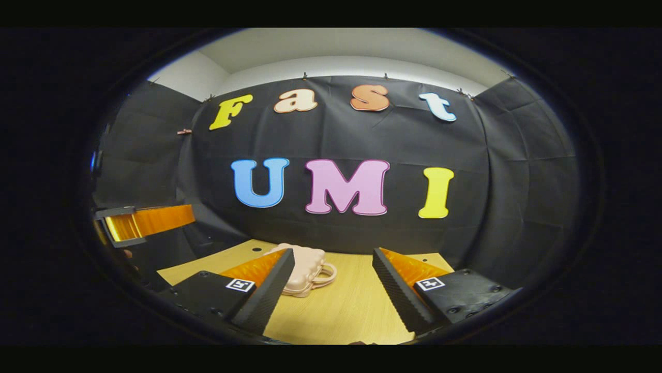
What's the distance to the light wooden tabletop @ (341, 311) from the camera position?
Approximately 33.6 cm
Depth reading at pixel (456, 249)?
Approximately 62.9 cm
Guess how far pixel (400, 249) is from the lens.
Approximately 67.8 cm
Give the depth of pixel (322, 83) relative to the camera.
Approximately 56.0 cm
